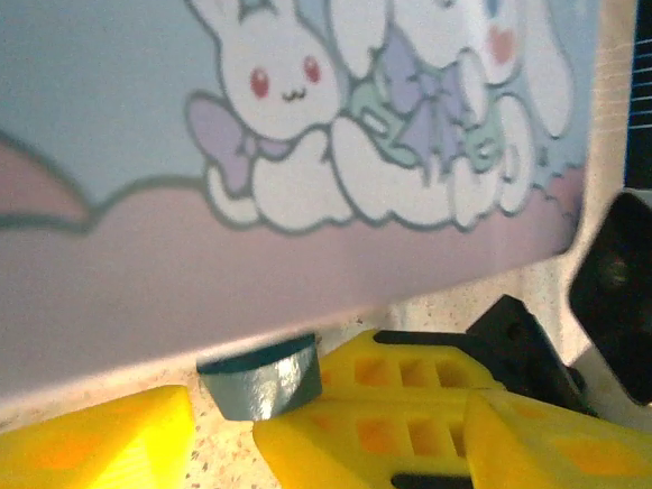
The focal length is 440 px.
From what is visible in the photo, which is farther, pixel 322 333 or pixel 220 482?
pixel 322 333

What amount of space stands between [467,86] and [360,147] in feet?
0.081

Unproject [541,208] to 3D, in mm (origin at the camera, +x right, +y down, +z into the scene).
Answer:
(46, -8, 93)

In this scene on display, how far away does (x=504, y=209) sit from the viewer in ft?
0.277

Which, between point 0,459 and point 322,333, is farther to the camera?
point 322,333

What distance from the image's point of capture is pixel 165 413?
3.12 inches

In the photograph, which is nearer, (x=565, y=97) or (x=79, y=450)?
(x=79, y=450)

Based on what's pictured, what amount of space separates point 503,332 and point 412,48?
118 millimetres

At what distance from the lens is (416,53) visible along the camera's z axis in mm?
65

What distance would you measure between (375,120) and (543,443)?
0.180ft

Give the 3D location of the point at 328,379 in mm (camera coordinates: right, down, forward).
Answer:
(1, 37, 119)

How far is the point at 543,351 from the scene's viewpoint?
0.143m

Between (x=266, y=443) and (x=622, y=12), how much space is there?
0.586 metres

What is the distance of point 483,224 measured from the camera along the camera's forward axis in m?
0.081

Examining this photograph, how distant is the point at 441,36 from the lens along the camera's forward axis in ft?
0.220

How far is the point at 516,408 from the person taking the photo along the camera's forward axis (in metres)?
0.079

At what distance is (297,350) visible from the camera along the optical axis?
0.303 ft

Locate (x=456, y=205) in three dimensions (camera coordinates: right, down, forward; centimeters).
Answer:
(2.2, -0.7, 7.6)

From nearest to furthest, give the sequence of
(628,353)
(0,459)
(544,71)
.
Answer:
(0,459)
(544,71)
(628,353)

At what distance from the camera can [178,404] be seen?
8.6cm

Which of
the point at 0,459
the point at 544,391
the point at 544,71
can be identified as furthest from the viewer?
the point at 544,391

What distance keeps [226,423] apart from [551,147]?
0.112 m

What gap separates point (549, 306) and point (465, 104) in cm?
33.2
